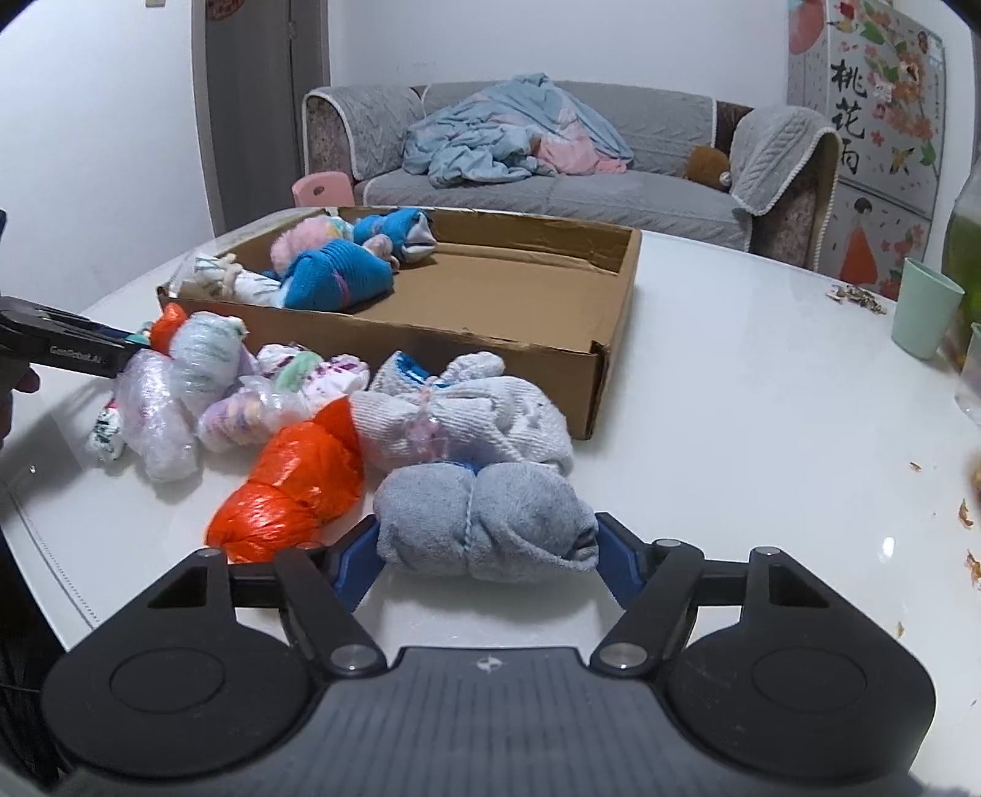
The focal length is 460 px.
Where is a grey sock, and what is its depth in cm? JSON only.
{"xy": [512, 521], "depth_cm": 12.0}
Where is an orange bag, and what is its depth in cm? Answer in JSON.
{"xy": [305, 480], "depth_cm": 14.9}
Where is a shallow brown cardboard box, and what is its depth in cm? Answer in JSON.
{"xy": [536, 292], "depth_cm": 33.3}
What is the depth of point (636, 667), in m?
0.05
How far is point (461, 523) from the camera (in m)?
0.12
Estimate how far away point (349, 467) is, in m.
0.17
